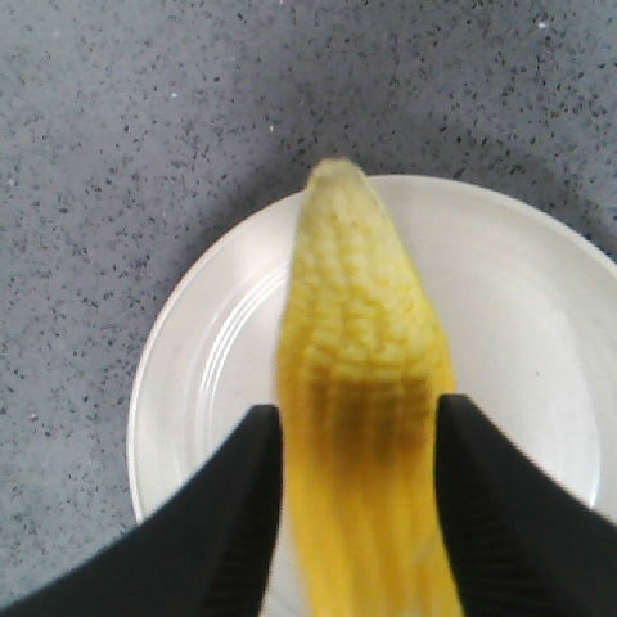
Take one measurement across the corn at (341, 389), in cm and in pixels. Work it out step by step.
Real size ≈ 4.1 cm
Edges: (278, 391), (454, 386)
Apparent size = √((454 − 278)² + (391 − 386)²) = 176 px
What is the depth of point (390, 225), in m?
0.144
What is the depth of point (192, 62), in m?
0.246
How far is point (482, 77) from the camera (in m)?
0.222
